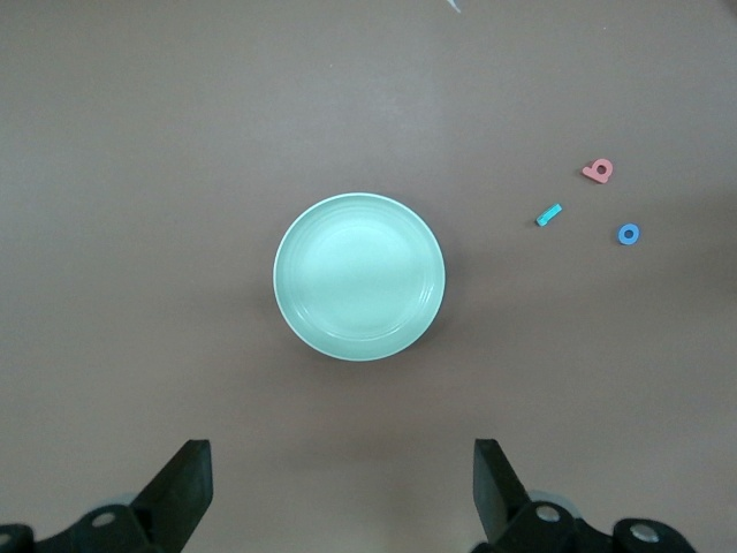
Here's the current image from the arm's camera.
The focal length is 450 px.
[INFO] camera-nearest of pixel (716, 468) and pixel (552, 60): pixel (552, 60)
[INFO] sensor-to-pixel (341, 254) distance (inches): 20.7
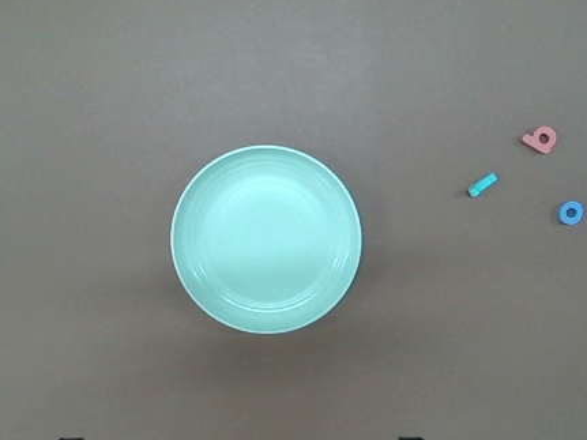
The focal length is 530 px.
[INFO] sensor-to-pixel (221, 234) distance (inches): 22.1
